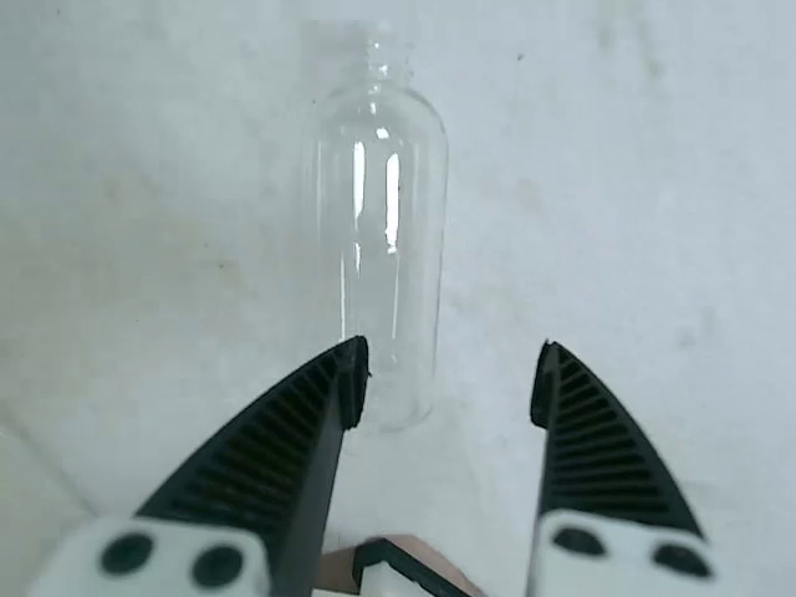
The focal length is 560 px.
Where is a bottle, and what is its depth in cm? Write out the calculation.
Location: (374, 161)
Opposite edges: (374, 26), (374, 424)
Span in pixels = 424 - 26 = 398 px
True span ~ 13.8 cm
Depth = focal length * true span / span in pixels = 560 * 13.8 / 398 = 19.4 cm
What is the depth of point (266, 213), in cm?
19.2
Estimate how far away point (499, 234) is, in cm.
19.3
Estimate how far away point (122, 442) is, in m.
0.216
